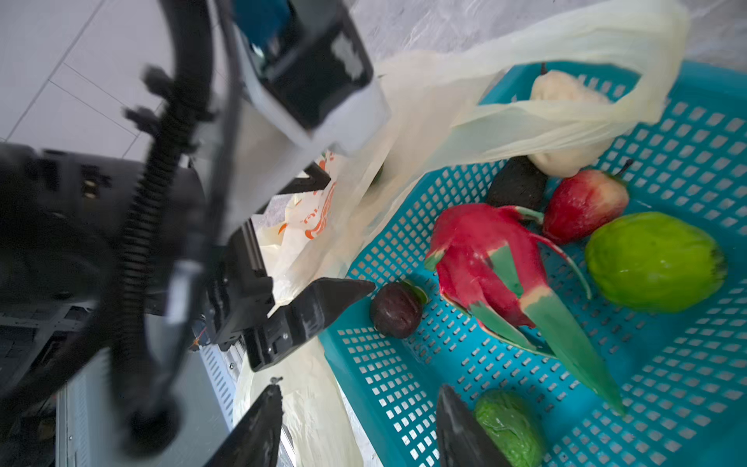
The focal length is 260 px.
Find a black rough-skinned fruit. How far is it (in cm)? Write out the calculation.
Location: (395, 312)
Endpoints: (382, 333), (410, 288)
Size in pixels = √((410 - 382)² + (333 - 288)²) = 53 px
Physical size ≈ 5.8 cm
Distance = focal length × physical size / size in pixels = 260 × 5.8 / 53 = 28.5 cm
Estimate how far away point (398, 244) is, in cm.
30.7
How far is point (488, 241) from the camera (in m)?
0.22
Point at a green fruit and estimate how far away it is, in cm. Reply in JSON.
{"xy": [654, 261], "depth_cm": 18.6}
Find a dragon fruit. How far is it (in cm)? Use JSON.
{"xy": [483, 255], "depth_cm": 22.1}
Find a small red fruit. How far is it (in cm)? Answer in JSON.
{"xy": [590, 198], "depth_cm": 23.9}
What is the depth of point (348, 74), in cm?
9.2
